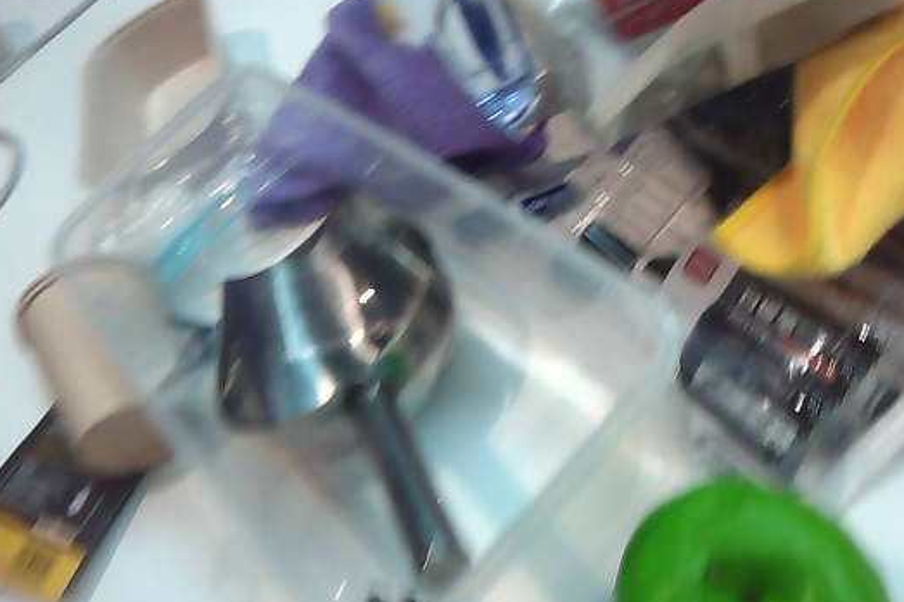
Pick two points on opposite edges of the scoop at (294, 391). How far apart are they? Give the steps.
Physical size ≈ 8.5 cm
Endpoints: (220, 395), (429, 385)
Apparent size = √((429 - 220)² + (395 - 385)²) = 209 px
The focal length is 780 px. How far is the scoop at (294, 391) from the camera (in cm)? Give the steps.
Depth = focal length × physical size / apparent size = 780 × 8.5 / 209 = 31.7 cm
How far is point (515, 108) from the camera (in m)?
0.38
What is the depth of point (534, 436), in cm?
33.3
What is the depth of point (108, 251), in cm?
43.3
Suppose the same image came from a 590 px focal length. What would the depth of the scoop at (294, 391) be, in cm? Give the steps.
Depth = focal length × physical size / apparent size = 590 × 8.5 / 209 = 24.0 cm
